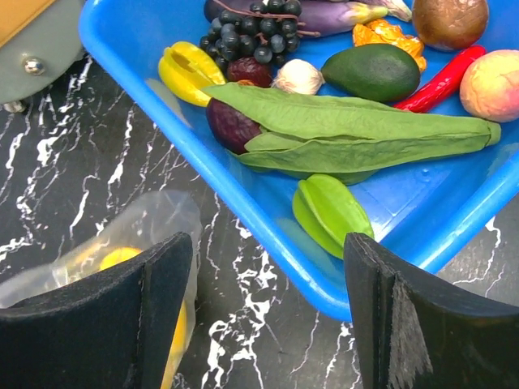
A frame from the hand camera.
Could you tell me how far apart the red chili near (441, 87) and the orange-pink peach near (503, 79) really are? [inches] Digits only.
2.3
Would you mind estimating how wide the garlic bulb is? [inches] Digits only.
1.9
Give the depth of the orange-pink peach relative to the camera. [inches] Digits only.
11.6
Compute the depth of the brown round fruit near (448, 20) in camera coordinates. [inches] Digits only.
12.7
Now find how far the brown round fruit near (448, 20) is from the garlic bulb near (298, 79). [inches] Digits only.
5.9
